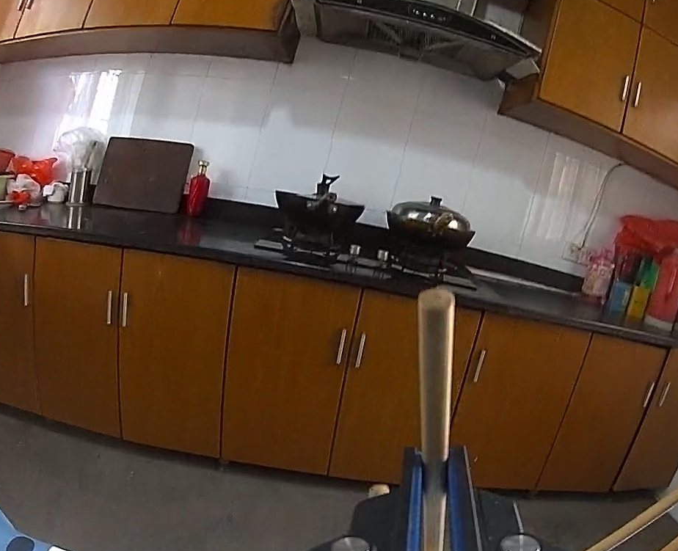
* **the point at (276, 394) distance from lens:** 135.8 centimeters
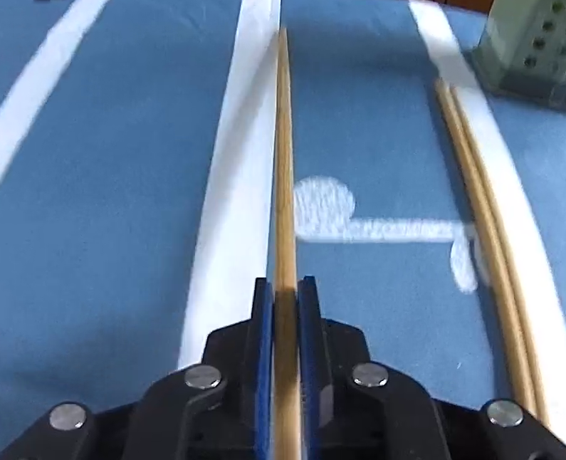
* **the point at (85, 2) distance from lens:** 27.3 centimeters
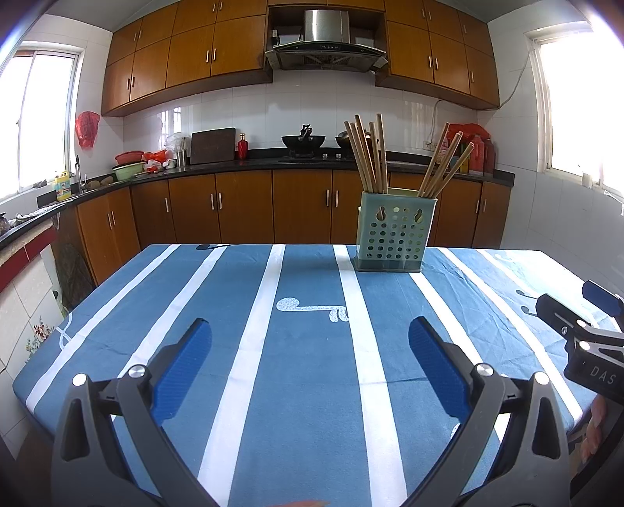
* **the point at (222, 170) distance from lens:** 138.4 centimeters
